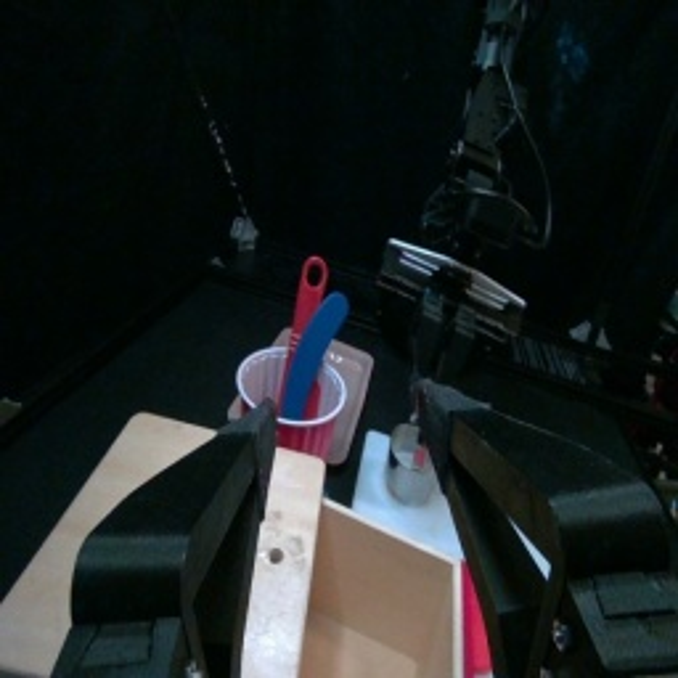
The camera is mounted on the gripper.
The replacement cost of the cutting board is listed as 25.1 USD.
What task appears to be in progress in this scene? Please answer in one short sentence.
The gripper appears to be grasping or positioning itself around the edge of a wooden object.
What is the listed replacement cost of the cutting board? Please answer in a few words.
25.1 USD
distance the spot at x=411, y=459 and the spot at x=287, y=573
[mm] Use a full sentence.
The estimated distance from the spot at x=287, y=573 to the spot at x=411, y=459 is 214 mm.
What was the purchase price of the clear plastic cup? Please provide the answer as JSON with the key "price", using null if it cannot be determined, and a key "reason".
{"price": null, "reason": "The purchase price cannot be determined from the photo."}
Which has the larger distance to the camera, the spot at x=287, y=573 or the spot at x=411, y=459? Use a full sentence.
Of the spot at x=287, y=573 and the spot at x=411, y=459, the one sitting further away is the spot at x=411, y=459.
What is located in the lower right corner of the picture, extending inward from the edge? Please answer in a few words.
A black gripper finger
